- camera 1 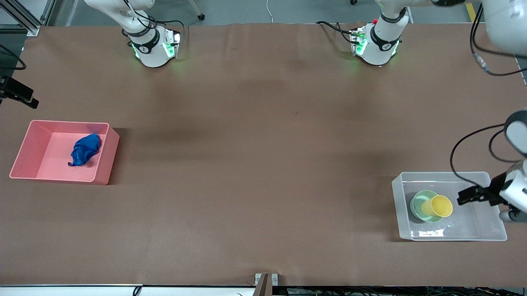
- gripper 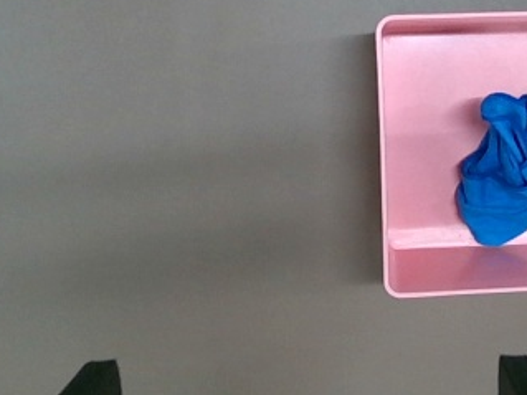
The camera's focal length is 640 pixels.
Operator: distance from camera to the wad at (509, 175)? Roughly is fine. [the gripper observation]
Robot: The estimated depth of the wad at (509, 175) from the camera is 22 inches.
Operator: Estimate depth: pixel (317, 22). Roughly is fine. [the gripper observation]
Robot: Pixel (317, 22) lies at roughly 23 inches from the camera.
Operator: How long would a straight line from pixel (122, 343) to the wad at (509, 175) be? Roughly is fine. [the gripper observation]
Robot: The actual distance between pixel (122, 343) and the wad at (509, 175) is close to 17 inches.
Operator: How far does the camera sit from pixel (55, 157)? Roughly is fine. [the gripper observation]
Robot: Pixel (55, 157) lies at roughly 26 inches from the camera.
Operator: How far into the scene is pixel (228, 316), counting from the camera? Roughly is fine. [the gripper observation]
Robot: Measured from the camera, pixel (228, 316) is 27 inches away.
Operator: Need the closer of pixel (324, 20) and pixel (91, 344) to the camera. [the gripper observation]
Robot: Checking pixel (324, 20) against pixel (91, 344), the one with less depth is pixel (324, 20).
